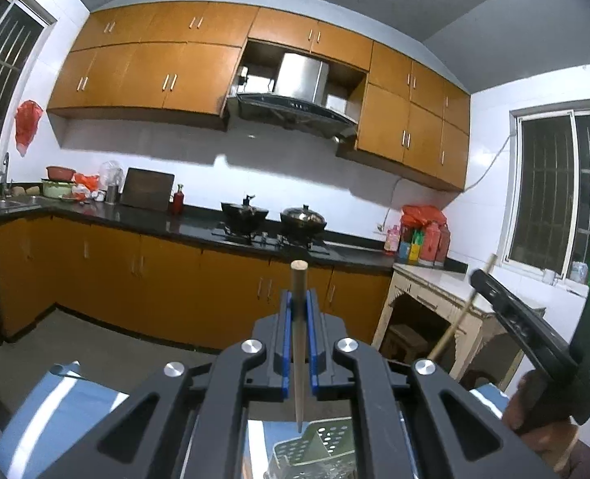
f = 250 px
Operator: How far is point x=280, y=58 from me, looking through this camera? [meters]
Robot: I'd estimate 1.510 m.
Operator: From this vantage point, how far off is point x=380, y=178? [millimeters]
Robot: Roughly 2016 mm from the viewpoint.
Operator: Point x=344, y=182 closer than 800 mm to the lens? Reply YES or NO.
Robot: NO.
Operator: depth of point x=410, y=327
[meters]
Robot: Roughly 1.372 m from the viewpoint.
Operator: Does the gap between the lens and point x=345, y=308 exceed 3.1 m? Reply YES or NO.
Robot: NO.
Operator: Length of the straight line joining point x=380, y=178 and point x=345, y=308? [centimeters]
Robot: About 115.3 cm apart.
